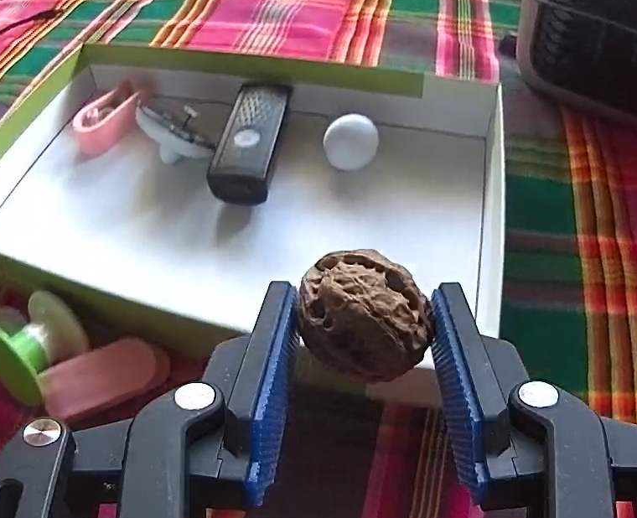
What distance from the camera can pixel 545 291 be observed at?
0.195 metres

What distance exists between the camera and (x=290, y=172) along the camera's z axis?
0.782 feet

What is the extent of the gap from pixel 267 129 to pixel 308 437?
132mm

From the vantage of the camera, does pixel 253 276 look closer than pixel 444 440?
No

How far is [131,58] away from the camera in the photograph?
0.857ft

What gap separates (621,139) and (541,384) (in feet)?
0.733

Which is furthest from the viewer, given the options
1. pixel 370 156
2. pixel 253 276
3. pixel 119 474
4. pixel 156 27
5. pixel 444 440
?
pixel 156 27

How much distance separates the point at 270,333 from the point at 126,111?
20.0cm

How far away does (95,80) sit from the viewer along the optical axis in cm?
28.1

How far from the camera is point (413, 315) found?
108 millimetres

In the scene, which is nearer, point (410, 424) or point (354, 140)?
point (410, 424)

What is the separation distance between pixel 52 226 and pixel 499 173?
202 mm

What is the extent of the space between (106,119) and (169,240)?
0.080 meters

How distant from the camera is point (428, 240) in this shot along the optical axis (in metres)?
0.212

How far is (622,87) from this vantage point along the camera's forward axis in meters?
0.225

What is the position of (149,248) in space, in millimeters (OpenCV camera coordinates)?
(-73, -3, 217)

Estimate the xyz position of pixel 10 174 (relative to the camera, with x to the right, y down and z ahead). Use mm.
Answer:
(-163, -37, 234)

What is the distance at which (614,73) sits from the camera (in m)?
0.222

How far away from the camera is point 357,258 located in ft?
0.367

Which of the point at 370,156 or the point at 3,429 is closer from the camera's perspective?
the point at 3,429

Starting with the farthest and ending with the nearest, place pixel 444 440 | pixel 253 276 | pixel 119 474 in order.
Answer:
pixel 253 276 → pixel 444 440 → pixel 119 474

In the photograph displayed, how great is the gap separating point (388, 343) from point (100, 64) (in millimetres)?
255

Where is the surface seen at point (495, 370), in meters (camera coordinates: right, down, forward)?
(0.032, 0.021, 0.089)
